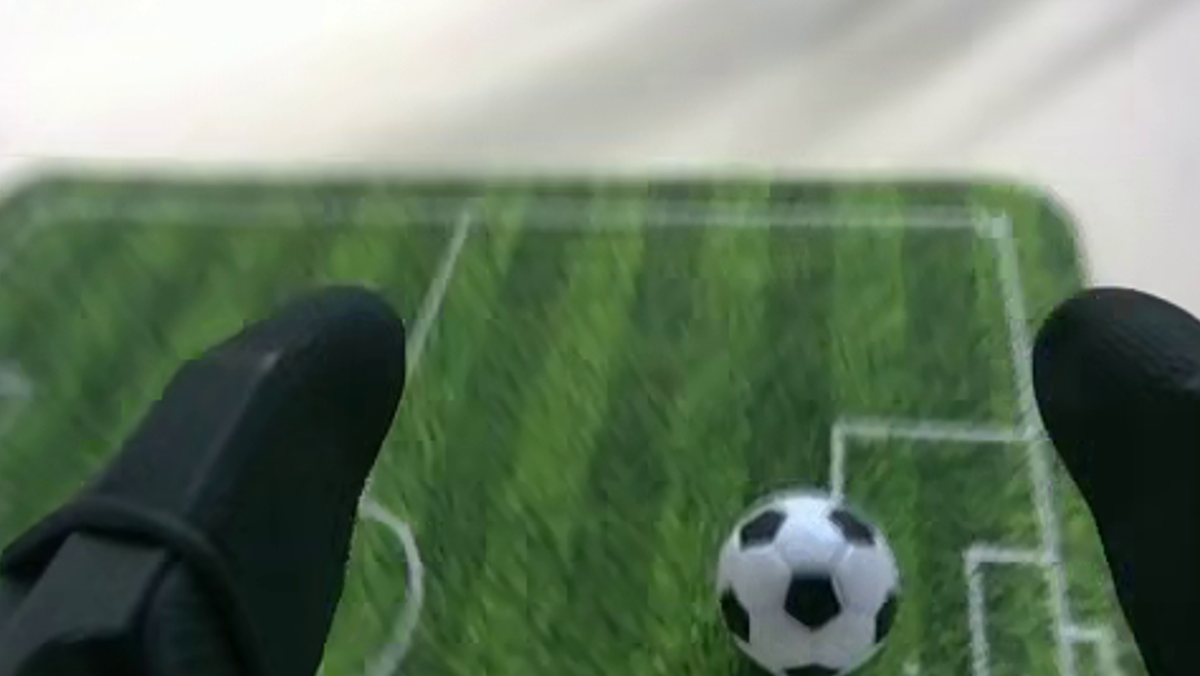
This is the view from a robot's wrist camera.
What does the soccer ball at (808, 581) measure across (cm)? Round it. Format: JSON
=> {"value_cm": 2}
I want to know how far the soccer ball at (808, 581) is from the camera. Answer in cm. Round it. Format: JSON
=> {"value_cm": 12}
